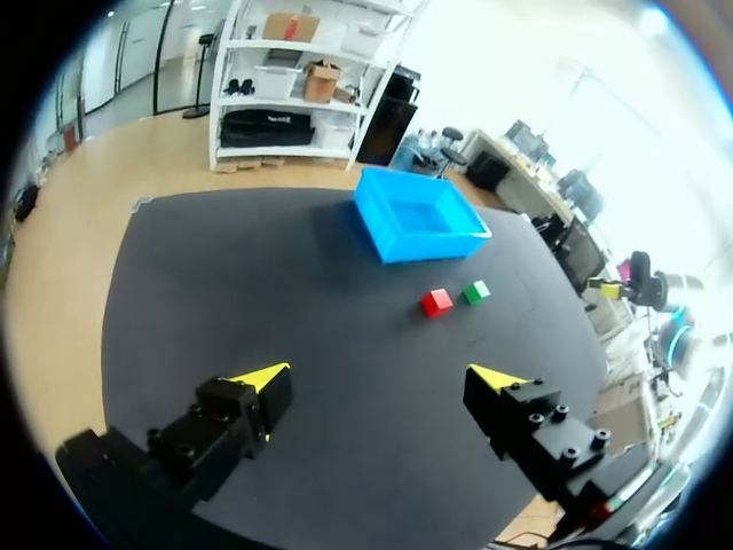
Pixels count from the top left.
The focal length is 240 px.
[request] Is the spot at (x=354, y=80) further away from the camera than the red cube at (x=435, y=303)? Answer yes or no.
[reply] yes
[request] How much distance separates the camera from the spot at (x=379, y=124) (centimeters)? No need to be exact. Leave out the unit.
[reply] 169
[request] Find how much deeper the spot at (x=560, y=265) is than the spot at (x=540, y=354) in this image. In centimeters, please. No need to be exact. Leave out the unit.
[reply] 110
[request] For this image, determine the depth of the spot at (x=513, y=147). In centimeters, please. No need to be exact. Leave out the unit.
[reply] 227
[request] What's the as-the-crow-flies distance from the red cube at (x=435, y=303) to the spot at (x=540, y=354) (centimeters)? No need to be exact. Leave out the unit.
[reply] 29
